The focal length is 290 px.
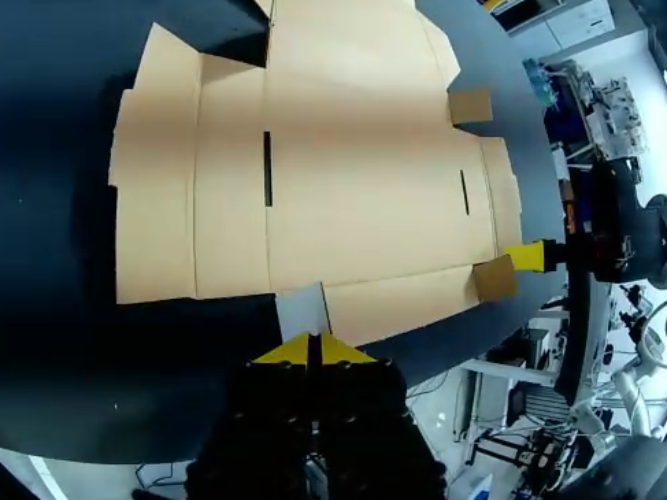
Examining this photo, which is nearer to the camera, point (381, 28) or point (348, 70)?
point (348, 70)

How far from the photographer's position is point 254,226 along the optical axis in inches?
5.71

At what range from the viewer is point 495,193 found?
0.273 m

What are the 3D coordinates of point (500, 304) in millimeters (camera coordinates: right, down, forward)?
(191, 65, 288)

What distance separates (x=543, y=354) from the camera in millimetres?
1559

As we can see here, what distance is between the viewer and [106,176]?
4.14 inches

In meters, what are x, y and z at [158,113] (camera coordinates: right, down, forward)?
(-0.080, -0.062, 0.104)

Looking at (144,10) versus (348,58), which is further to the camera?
(348,58)

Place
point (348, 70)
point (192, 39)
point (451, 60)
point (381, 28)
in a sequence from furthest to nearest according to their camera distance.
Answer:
1. point (451, 60)
2. point (381, 28)
3. point (348, 70)
4. point (192, 39)

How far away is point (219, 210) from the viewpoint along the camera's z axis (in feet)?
0.443

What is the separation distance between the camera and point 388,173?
19.8cm

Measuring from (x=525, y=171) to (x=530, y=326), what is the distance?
2.199 m

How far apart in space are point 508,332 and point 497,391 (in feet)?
4.843

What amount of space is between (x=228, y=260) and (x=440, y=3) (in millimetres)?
479

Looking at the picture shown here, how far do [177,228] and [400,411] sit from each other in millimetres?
116

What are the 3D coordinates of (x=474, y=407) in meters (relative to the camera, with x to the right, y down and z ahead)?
(0.895, 1.003, 1.472)

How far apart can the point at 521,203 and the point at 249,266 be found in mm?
371

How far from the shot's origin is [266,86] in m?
0.151

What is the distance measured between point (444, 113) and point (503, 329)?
0.827ft

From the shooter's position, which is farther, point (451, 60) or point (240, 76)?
point (451, 60)

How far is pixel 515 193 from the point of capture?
268mm

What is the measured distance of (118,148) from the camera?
0.087m

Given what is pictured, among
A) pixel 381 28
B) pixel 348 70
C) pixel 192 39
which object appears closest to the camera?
pixel 192 39
